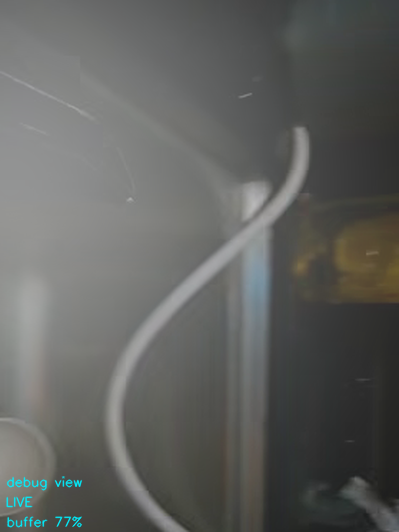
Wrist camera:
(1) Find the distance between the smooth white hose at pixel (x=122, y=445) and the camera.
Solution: Depth: 41.7 centimeters.
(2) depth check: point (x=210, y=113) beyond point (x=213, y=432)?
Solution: no
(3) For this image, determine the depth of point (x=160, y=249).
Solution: Roughly 42.5 centimeters from the viewpoint.
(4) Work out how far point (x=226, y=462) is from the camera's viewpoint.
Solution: I'd estimate 42.2 centimeters.
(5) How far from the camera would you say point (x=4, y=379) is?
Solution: The camera is 47.5 centimeters from point (x=4, y=379).
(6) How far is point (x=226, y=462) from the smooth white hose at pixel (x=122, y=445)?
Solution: Roughly 7.9 centimeters in a straight line.
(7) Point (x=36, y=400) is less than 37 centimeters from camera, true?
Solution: no
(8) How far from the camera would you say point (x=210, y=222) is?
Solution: 42.1 centimeters, roughly.
